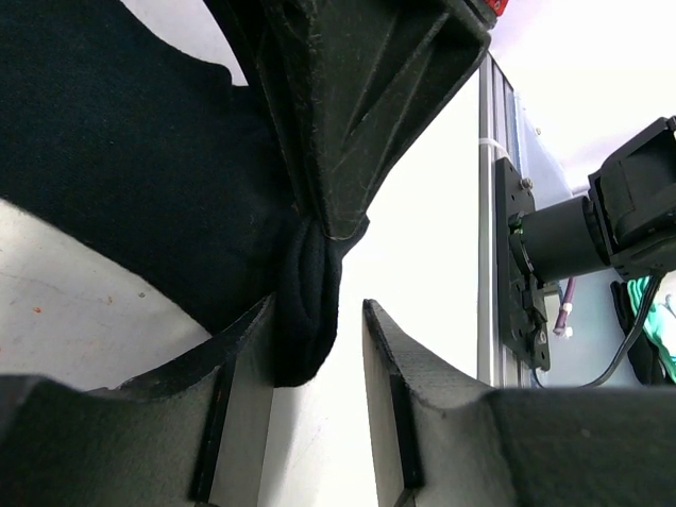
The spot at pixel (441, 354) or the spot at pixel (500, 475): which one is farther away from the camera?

The spot at pixel (441, 354).

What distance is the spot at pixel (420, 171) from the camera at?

29.2 centimetres.

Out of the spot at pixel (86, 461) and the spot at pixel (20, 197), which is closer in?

The spot at pixel (86, 461).

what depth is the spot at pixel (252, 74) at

12.4 centimetres.

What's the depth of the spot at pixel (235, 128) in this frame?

16.6 centimetres.

